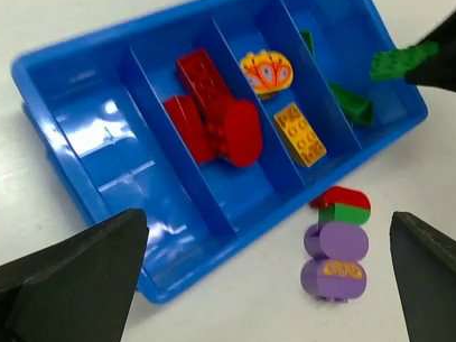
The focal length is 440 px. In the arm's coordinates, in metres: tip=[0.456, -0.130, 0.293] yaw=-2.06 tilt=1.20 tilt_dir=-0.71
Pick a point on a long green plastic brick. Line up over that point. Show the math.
Long green plastic brick: pixel (391, 65)
Where the gripper would land: (122, 261)
Offset right in the image ≈ 0.207 m
Offset up in the image ≈ 0.183 m
Image right, in the arm's axes = (cos(yaw), sin(yaw)) = (cos(-2.06), sin(-2.06)) = (-0.470, -0.883)
Image up, in the arm's axes = (-sin(yaw), cos(yaw)) = (0.883, -0.470)
Move = offset right * image right + offset up * image up = 0.207 * (-0.470, -0.883) + 0.183 * (0.883, -0.470) = (0.064, -0.269) m
Target = tip + move = (0.456, -0.130) + (0.064, -0.269) = (0.520, -0.399) m
Length of the move = sqrt(0.064^2 + (-0.269)^2) = 0.277 m
Lined up before moving (within 0.02 m)? 0.277 >= 0.02, so no
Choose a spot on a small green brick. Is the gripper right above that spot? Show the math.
Small green brick: pixel (338, 212)
Where the gripper would land: (122, 261)
Offset right in the image ≈ 0.208 m
Offset up in the image ≈ 0.055 m
Image right, in the arm's axes = (cos(yaw), sin(yaw)) = (cos(-2.06), sin(-2.06)) = (-0.470, -0.883)
Image up, in the arm's axes = (-sin(yaw), cos(yaw)) = (0.883, -0.470)
Move = offset right * image right + offset up * image up = 0.208 * (-0.470, -0.883) + 0.055 * (0.883, -0.470) = (-0.049, -0.210) m
Target = tip + move = (0.456, -0.130) + (-0.049, -0.210) = (0.407, -0.340) m
Length of the move = sqrt((-0.049)^2 + (-0.210)^2) = 0.216 m
Lined up (within 0.02 m)? 0.216 >= 0.02, so no
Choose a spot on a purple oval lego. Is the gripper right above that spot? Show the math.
Purple oval lego: pixel (338, 240)
Where the gripper would land: (122, 261)
Offset right in the image ≈ 0.207 m
Offset up in the image ≈ 0.026 m
Image right, in the arm's axes = (cos(yaw), sin(yaw)) = (cos(-2.06), sin(-2.06)) = (-0.470, -0.883)
Image up, in the arm's axes = (-sin(yaw), cos(yaw)) = (0.883, -0.470)
Move = offset right * image right + offset up * image up = 0.207 * (-0.470, -0.883) + 0.026 * (0.883, -0.470) = (-0.074, -0.195) m
Target = tip + move = (0.456, -0.130) + (-0.074, -0.195) = (0.382, -0.325) m
Length of the move = sqrt((-0.074)^2 + (-0.195)^2) = 0.209 m
Lined up (within 0.02 m)? 0.209 >= 0.02, so no
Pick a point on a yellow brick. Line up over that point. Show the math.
Yellow brick: pixel (304, 144)
Where the gripper would land: (122, 261)
Offset right in the image ≈ 0.167 m
Offset up in the image ≈ 0.125 m
Image right, in the arm's axes = (cos(yaw), sin(yaw)) = (cos(-2.06), sin(-2.06)) = (-0.470, -0.883)
Image up, in the arm's axes = (-sin(yaw), cos(yaw)) = (0.883, -0.470)
Move = offset right * image right + offset up * image up = 0.167 * (-0.470, -0.883) + 0.125 * (0.883, -0.470) = (0.032, -0.206) m
Target = tip + move = (0.456, -0.130) + (0.032, -0.206) = (0.488, -0.336) m
Length of the move = sqrt(0.032^2 + (-0.206)^2) = 0.208 m
Lined up before moving (within 0.02 m)? 0.208 >= 0.02, so no
